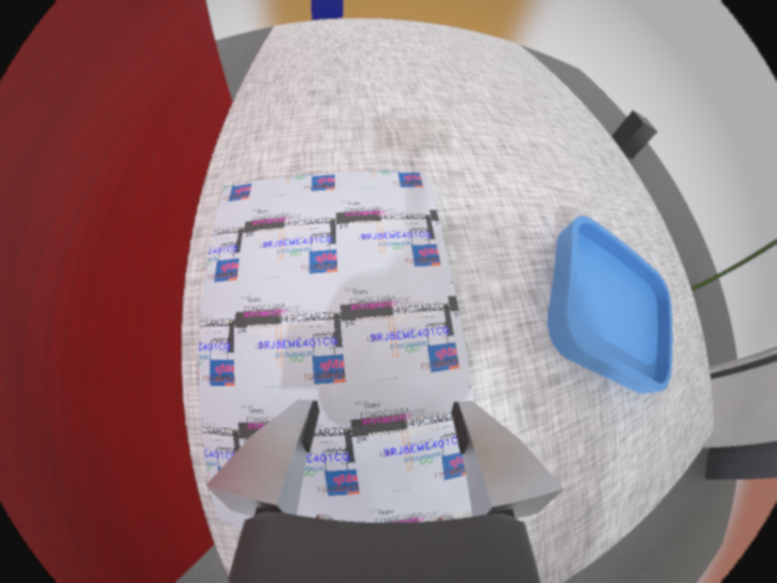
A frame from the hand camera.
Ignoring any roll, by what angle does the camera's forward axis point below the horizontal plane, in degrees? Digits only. 69
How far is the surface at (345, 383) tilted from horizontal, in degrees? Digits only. 0
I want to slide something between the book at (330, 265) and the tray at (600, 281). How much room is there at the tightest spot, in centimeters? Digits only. 7.6
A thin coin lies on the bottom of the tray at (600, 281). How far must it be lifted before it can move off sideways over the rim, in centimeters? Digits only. 1.8
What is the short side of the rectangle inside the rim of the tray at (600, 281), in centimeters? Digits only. 11.6
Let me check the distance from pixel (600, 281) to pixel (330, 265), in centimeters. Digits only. 23.2
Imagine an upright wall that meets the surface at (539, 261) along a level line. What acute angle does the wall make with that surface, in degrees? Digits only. 90
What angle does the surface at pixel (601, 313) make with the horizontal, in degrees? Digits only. 0
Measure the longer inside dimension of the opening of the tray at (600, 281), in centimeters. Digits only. 15.3
